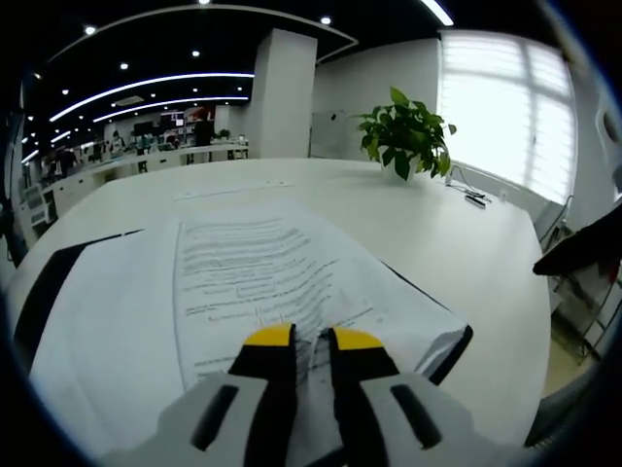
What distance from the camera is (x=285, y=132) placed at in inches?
102.29

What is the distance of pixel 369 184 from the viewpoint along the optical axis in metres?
0.595

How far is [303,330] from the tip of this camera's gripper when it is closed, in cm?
1.0

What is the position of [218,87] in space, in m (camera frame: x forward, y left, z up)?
(4.635, 2.950, 4.530)

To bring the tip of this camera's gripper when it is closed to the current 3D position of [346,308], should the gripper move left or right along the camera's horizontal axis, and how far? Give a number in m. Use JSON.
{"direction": "right", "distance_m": 0.020}

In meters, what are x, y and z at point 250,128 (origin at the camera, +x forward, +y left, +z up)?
(2.707, 0.954, 1.578)

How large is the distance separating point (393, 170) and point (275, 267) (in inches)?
25.53

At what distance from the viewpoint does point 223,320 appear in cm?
11.6

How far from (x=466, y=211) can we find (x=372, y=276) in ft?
1.703

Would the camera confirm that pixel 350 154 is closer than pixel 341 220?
No

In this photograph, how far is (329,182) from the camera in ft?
1.835

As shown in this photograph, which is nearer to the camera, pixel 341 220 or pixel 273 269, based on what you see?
pixel 273 269

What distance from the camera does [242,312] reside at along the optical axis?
0.411 ft

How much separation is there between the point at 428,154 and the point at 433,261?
59.5 centimetres

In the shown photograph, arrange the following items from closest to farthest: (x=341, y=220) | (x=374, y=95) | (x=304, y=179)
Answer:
(x=341, y=220) → (x=304, y=179) → (x=374, y=95)

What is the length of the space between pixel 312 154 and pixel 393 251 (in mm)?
3672

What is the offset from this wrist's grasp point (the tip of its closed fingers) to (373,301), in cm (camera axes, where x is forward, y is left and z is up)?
(2.9, -4.2, 0.8)

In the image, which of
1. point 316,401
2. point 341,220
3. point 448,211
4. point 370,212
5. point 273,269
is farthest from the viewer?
point 448,211

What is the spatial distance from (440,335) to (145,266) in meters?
0.262

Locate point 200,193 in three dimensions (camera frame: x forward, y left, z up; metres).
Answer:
(0.400, 0.250, 0.089)

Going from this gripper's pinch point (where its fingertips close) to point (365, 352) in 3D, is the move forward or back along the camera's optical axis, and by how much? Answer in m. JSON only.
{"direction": "back", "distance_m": 0.039}

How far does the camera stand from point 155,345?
8.5 cm

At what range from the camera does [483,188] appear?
151.7cm

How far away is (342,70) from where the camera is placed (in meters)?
2.766

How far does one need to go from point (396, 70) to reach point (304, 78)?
1306 millimetres

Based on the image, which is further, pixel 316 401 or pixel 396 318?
pixel 396 318

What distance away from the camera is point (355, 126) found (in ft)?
9.019
